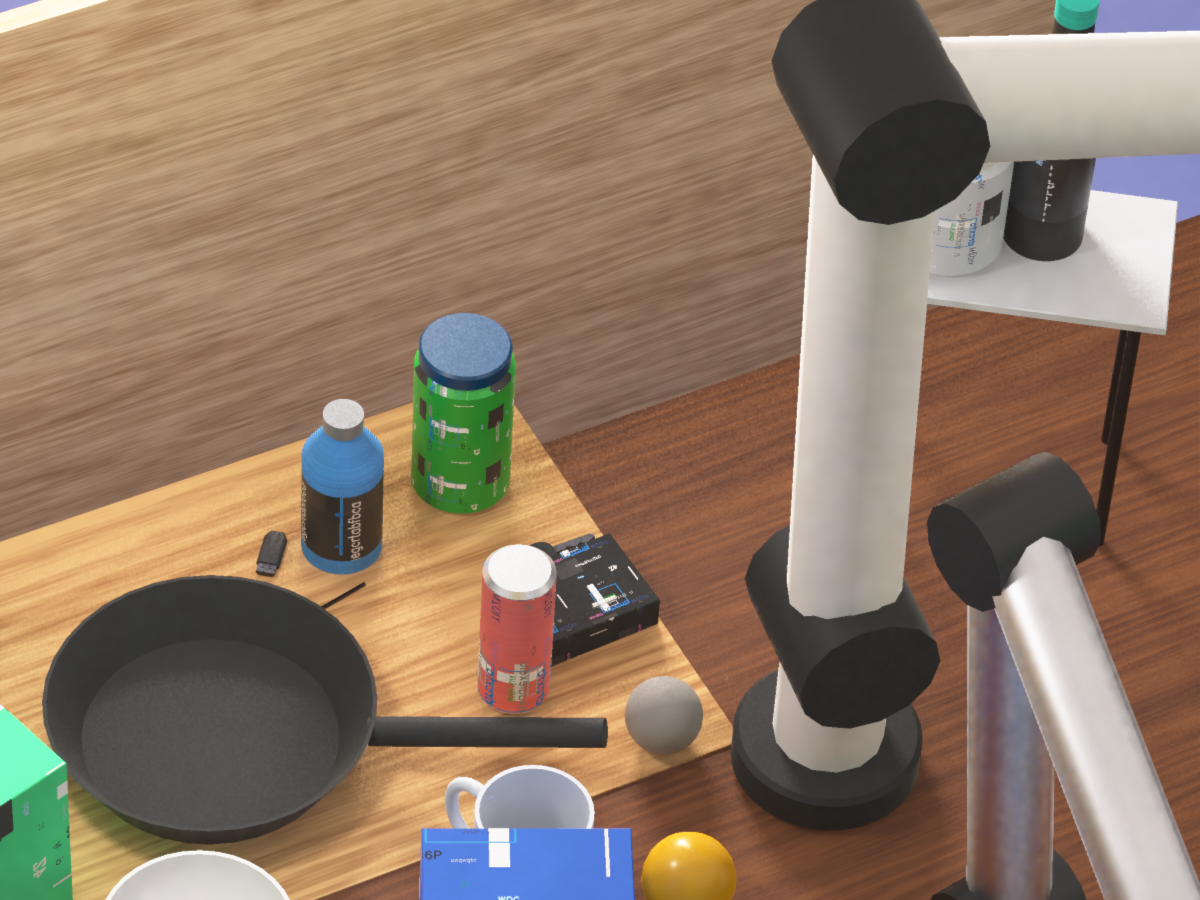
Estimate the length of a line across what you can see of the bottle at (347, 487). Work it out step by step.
Real span: about 6.0 cm
Opposite edges: (301, 487), (383, 487)
Apparent span = 383 - 301 = 82 px
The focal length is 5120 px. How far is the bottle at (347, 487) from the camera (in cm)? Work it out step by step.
Depth = focal length * real span / apparent span = 5120 * 6.0 / 82 = 374.6 cm
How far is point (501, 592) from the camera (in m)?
3.64
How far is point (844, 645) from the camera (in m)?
3.53
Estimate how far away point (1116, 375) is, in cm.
389.6
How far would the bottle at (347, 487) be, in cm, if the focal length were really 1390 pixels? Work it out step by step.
Depth = focal length * real span / apparent span = 1390 * 6.0 / 82 = 101.7 cm
